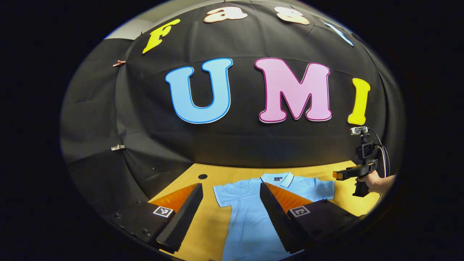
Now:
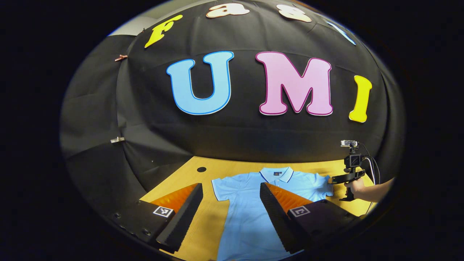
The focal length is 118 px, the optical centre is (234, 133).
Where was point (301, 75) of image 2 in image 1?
[300, 81]
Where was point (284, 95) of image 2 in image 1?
[283, 102]
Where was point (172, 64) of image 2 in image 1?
[171, 71]
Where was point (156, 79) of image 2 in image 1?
[155, 87]
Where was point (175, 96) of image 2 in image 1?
[174, 104]
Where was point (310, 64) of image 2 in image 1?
[309, 70]
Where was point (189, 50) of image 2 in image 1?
[187, 57]
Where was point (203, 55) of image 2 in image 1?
[201, 62]
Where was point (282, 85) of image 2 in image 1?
[281, 92]
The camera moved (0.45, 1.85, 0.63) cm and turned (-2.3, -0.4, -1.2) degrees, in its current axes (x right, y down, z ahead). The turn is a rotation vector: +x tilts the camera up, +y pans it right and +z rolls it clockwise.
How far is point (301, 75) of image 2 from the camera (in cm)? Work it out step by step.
Same point in image 1: (300, 81)
Lens distortion: too large to triangulate
Estimated depth ~ 35.9 cm
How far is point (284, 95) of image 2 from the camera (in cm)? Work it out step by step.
Same point in image 1: (283, 102)
Lens distortion: too large to triangulate
Estimated depth ~ 41.0 cm
